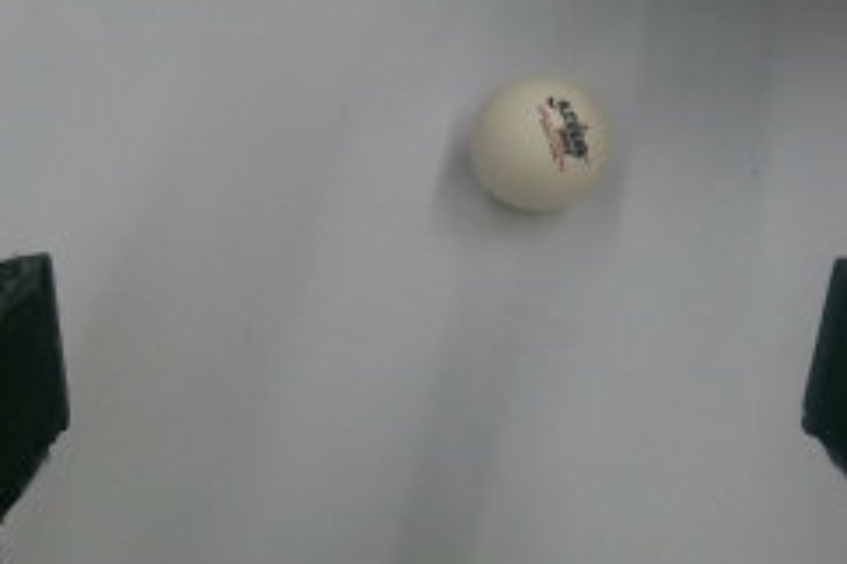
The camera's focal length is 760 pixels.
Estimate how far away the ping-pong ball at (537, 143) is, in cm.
21.1
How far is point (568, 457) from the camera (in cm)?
20.2
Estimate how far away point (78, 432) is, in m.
0.22
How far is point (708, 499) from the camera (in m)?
0.19
